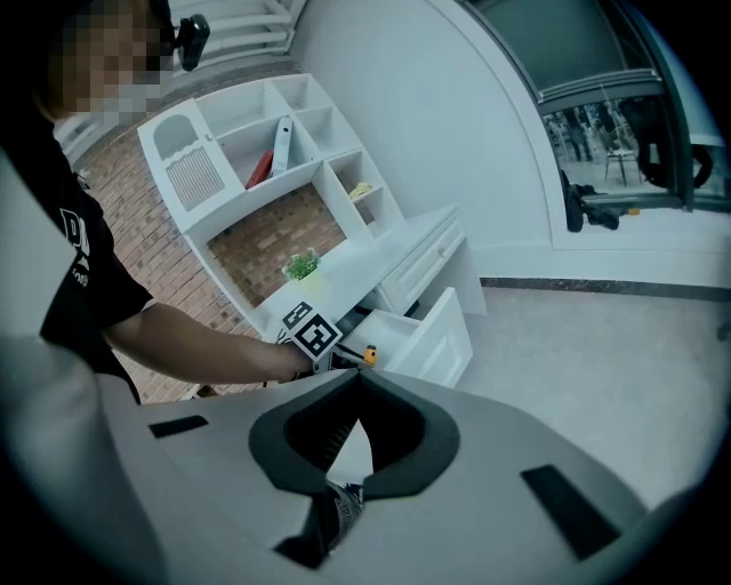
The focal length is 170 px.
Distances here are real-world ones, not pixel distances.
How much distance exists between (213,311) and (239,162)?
81.9cm

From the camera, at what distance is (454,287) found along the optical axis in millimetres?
1030

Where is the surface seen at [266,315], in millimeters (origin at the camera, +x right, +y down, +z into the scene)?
(-470, 144, 780)

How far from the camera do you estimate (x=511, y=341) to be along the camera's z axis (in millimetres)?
752

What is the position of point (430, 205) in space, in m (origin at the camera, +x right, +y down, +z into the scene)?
(0.476, -0.574, 1.100)

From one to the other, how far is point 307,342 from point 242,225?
0.902 m

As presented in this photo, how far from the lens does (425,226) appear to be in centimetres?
67.2

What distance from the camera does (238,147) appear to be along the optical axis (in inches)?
23.85

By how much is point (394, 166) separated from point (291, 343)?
1.293 meters

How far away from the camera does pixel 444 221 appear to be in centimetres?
65.7

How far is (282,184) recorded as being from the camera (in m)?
0.724

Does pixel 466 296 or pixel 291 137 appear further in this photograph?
pixel 466 296

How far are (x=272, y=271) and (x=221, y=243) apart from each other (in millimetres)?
323

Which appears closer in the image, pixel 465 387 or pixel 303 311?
pixel 303 311

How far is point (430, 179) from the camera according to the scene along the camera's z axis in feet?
3.196

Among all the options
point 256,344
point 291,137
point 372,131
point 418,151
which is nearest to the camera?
point 256,344

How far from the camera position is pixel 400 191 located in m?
1.187

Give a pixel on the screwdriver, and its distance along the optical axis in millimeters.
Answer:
(369,354), 363 millimeters

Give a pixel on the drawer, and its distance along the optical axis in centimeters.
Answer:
(441, 338), 28.2 centimeters
